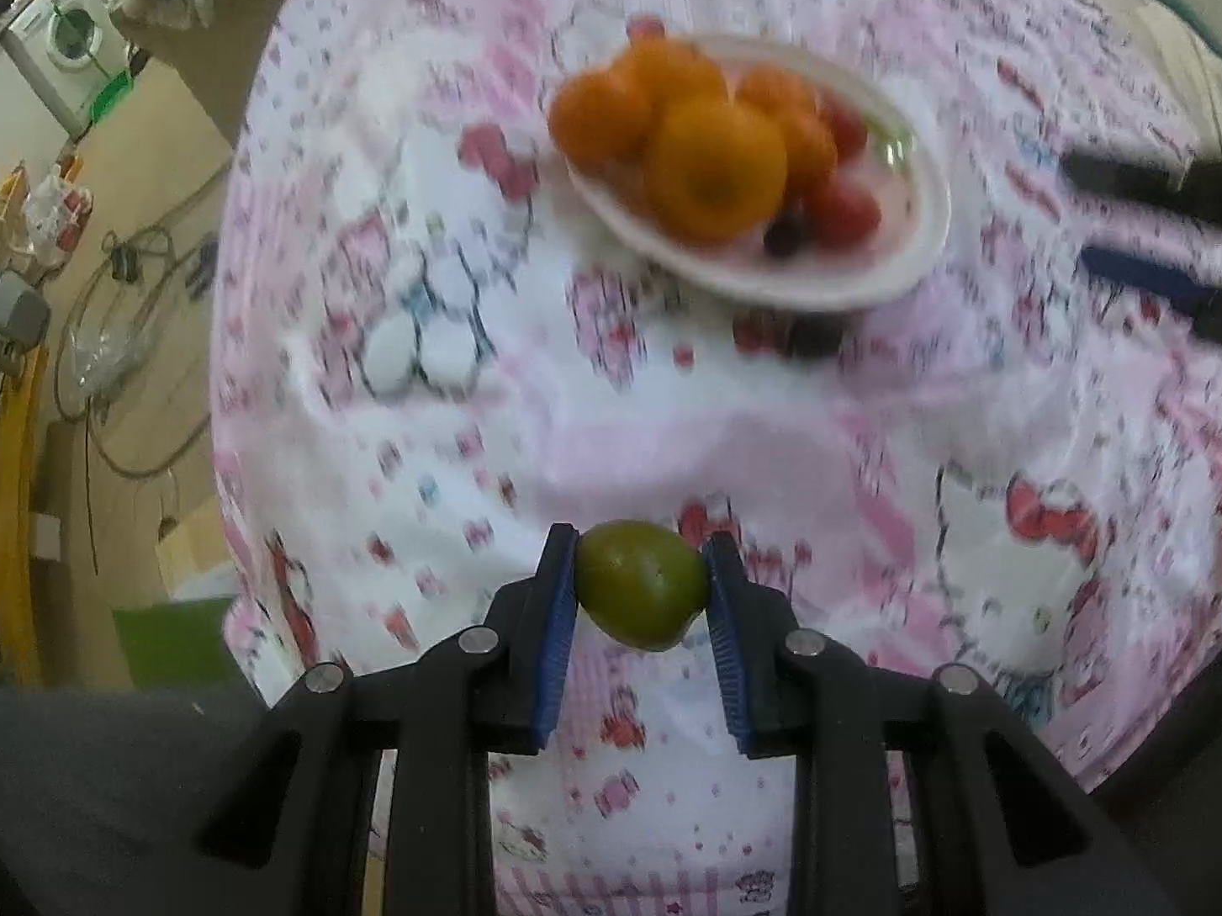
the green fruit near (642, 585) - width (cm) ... 3.0
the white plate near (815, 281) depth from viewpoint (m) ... 0.210
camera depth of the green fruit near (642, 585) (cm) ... 10.1
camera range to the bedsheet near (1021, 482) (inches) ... 7.6
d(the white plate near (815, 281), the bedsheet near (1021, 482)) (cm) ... 13.8
